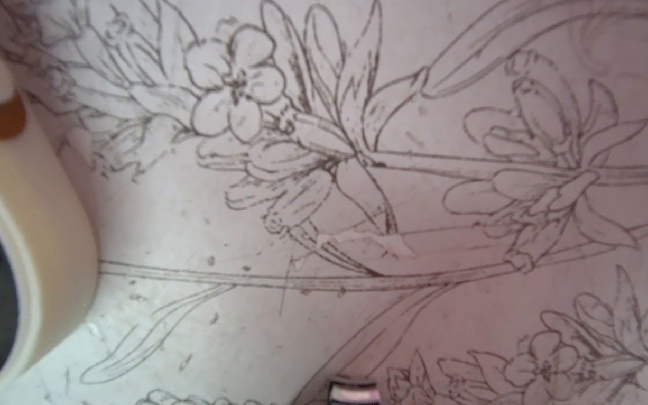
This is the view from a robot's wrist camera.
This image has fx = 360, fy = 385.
> If I drew a straight line from the spot at pixel (200, 300) to the table at (496, 279), how long would it be? Roughly is fine. Tell me briefly.
Around 7 centimetres, point to point.
> What's the distance to the table at (496, 279) from the camera position? Roughly is fine. Tell me briefly.
I'd say 9 centimetres.
> Find out if the spot at pixel (200, 300) is farther than 10 centimetres from the camera
Yes or no?
no
> Quick check: how far is the spot at pixel (294, 331) from the spot at pixel (449, 183)? Roughly is fine. Tell me briefly.
They're about 5 centimetres apart.
> The spot at pixel (307, 132) — depth? Roughly is fine. Tell me briefly.
It's roughly 8 centimetres from the lens.
> Determine the distance from the spot at pixel (307, 132) to the spot at pixel (249, 276). Roughly is fine. Tell me briefly.
Somewhere around 3 centimetres.
> Estimate the distance from the camera to the spot at pixel (249, 276). Roughly is fine. Tell me briefly.
Looks like 9 centimetres.
> From the camera's point of view, is the spot at pixel (294, 331) more than 4 centimetres away? Yes or no?
yes
